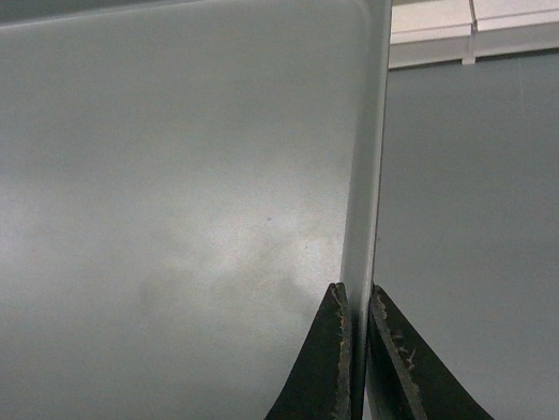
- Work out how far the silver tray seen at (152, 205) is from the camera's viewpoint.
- ~13 cm
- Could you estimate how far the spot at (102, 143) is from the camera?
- ~15 cm
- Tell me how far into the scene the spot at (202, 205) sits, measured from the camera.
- ~13 cm
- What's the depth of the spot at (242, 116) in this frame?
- ~14 cm
